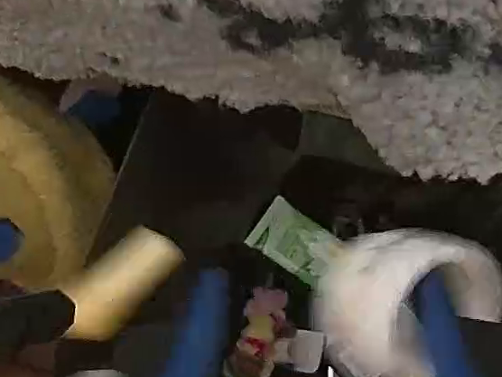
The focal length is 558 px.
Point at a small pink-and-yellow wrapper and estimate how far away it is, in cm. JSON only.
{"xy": [261, 327], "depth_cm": 40.1}
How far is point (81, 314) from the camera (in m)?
0.16
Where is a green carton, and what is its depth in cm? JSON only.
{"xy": [293, 241], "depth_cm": 40.7}
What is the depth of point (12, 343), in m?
0.13
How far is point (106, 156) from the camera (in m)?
0.40
